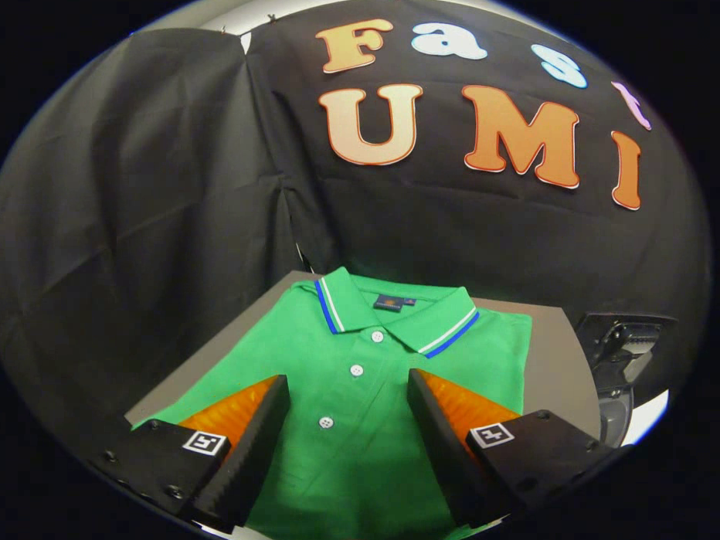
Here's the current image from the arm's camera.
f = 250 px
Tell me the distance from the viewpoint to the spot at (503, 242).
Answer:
74.8 centimetres
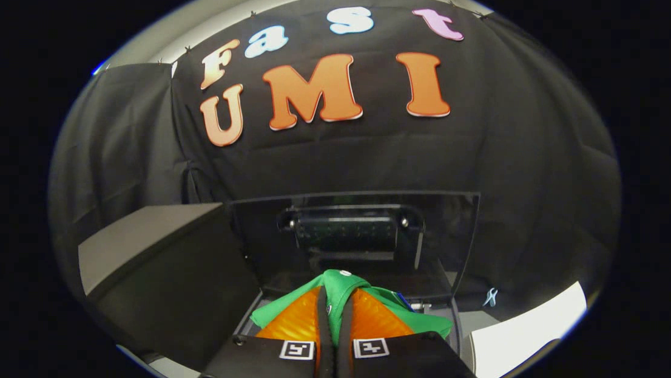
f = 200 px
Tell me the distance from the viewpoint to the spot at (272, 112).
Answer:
76.7 centimetres
